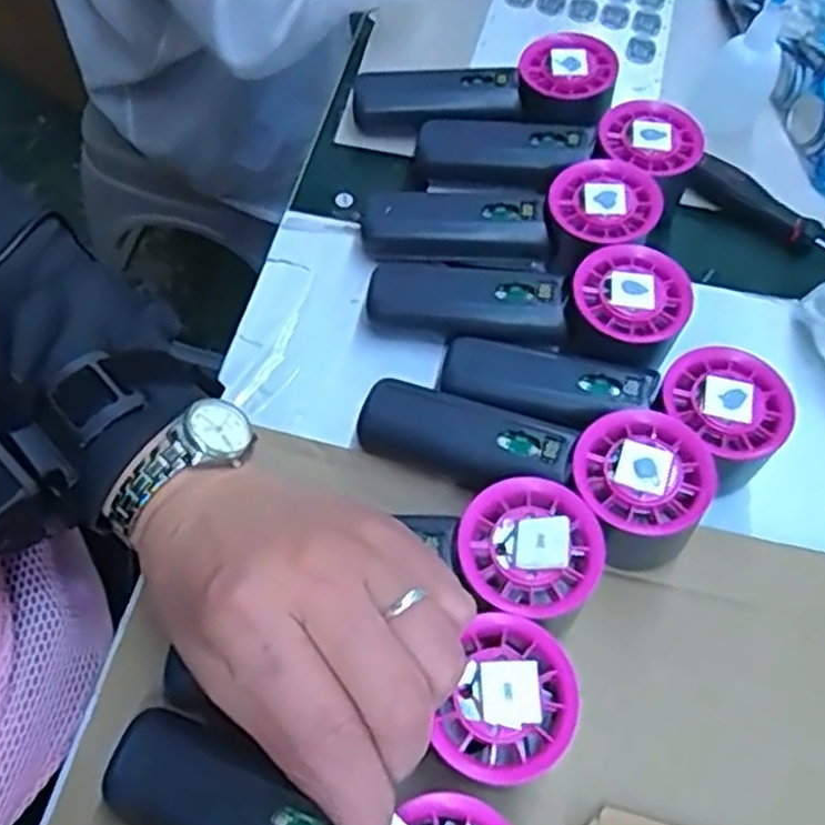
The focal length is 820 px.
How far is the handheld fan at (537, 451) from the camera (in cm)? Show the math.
Opposite edges: (381, 380), (696, 525)
Physical span ≈ 15.6 cm
Span in the image = √((696 - 381)² + (525 - 380)²) = 347 px
Distance from the camera = focal length · physical span / span in the image = 820 · 15.6 / 347 = 36.9 cm
